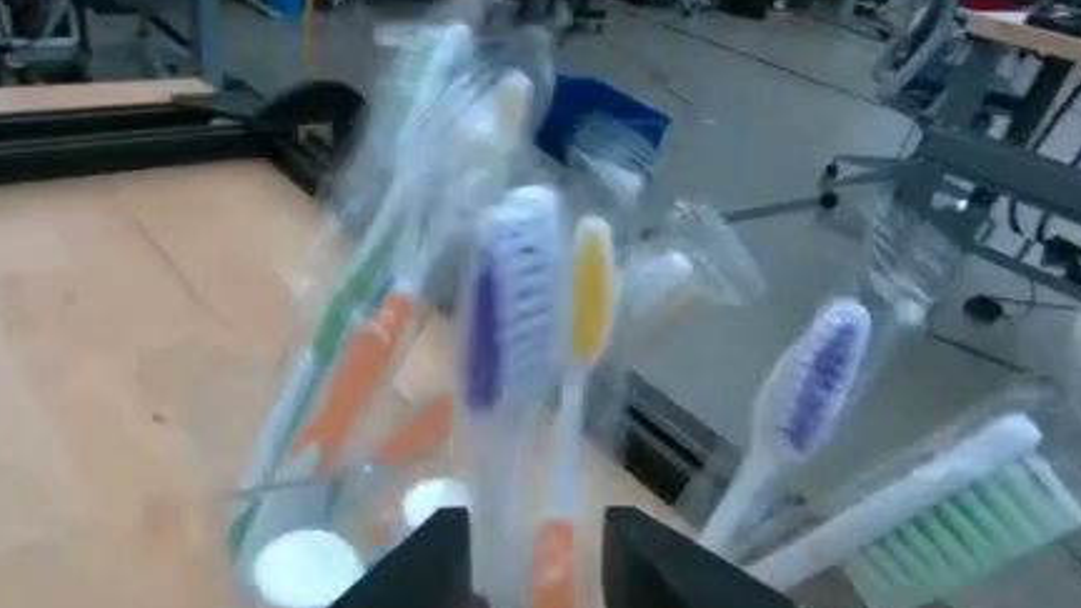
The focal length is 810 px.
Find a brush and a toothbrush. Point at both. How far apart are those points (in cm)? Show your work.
Brush: pixel (984, 504), depth: about 14.8 cm
Toothbrush: pixel (806, 386), depth: about 14.5 cm
Gap in the image plane: about 4.1 cm
Depth gap = 14.8 - 14.5 = 0.3 cm
Straight-line distance = sqrt(gap in the image plane^2 + depth gap^2) = sqrt(4.1^2 + 0.3^2) = 4.1 cm
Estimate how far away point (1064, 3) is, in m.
2.134
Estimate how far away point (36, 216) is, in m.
0.470
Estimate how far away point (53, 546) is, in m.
0.283
